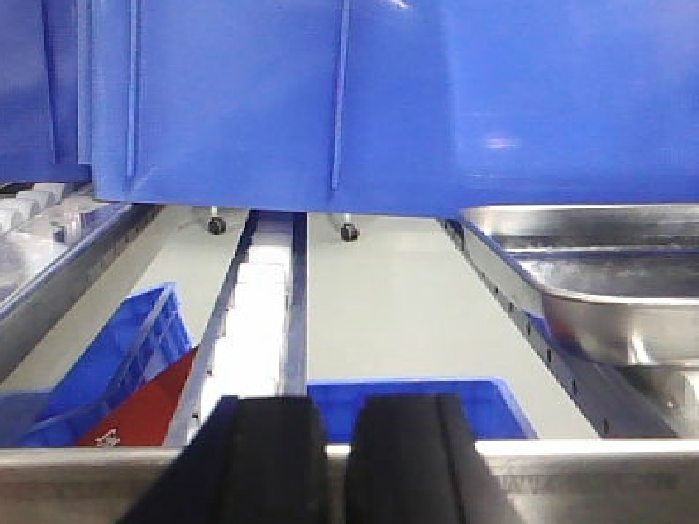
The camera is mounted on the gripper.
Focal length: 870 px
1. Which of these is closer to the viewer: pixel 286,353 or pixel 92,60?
pixel 286,353
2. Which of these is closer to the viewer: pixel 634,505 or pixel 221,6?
pixel 634,505
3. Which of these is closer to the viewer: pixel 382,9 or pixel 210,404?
pixel 210,404
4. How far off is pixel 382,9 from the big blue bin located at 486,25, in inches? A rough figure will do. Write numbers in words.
two inches
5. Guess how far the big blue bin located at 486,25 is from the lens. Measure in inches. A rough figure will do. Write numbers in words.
seventeen inches
